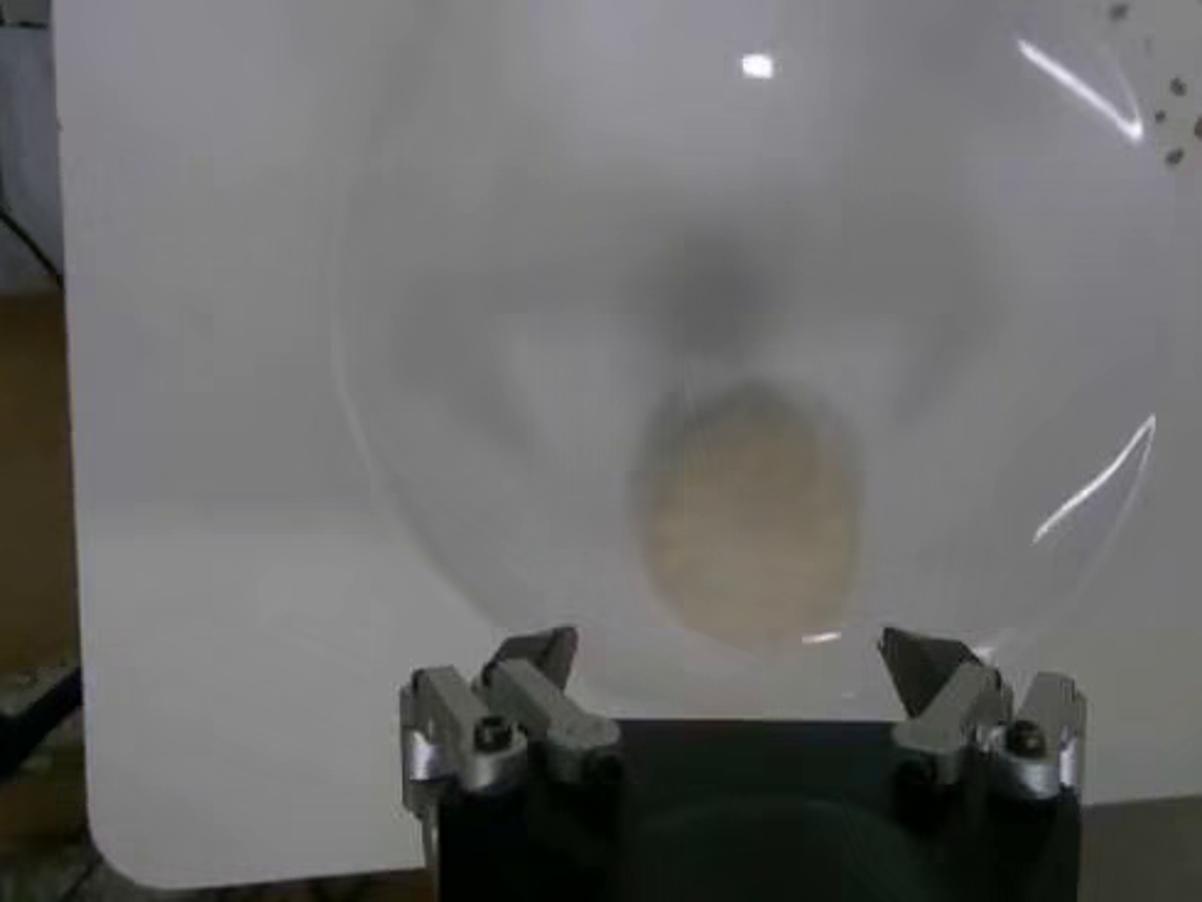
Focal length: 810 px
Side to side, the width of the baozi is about 0.09 m.
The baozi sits 0.31 m from the camera.
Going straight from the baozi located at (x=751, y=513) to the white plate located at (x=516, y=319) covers 0.12 m.
